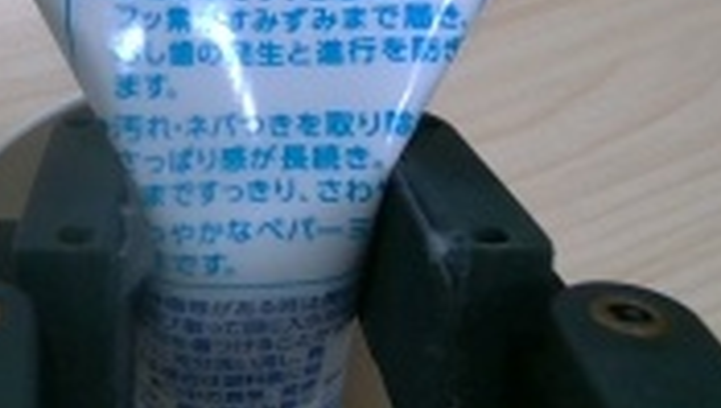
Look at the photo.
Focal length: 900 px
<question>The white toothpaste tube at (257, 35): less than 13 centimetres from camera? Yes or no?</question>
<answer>Yes.</answer>
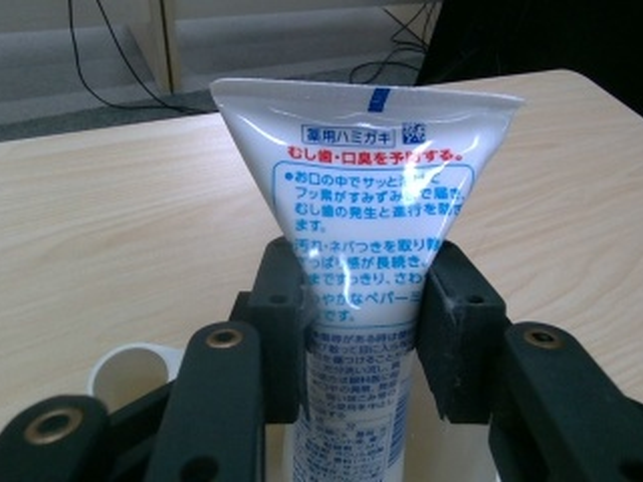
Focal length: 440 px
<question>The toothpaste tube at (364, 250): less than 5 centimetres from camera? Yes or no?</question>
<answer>No.</answer>
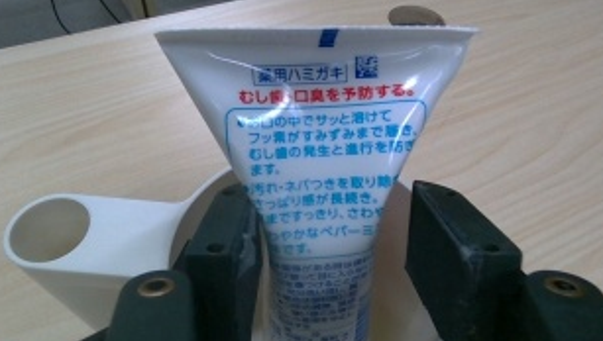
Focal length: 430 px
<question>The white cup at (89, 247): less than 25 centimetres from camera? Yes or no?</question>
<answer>Yes.</answer>
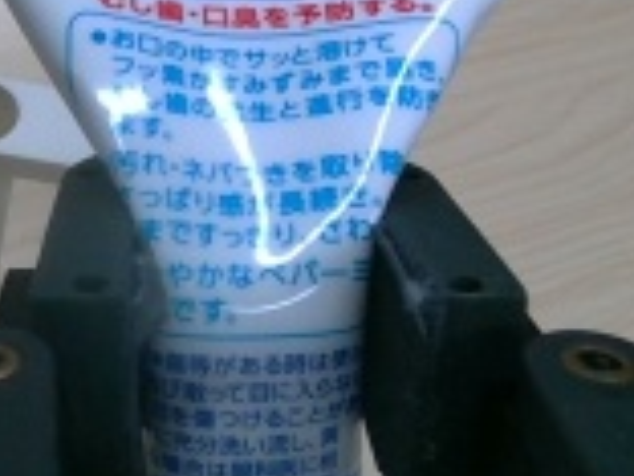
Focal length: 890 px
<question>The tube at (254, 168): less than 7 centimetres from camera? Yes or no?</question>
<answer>No.</answer>
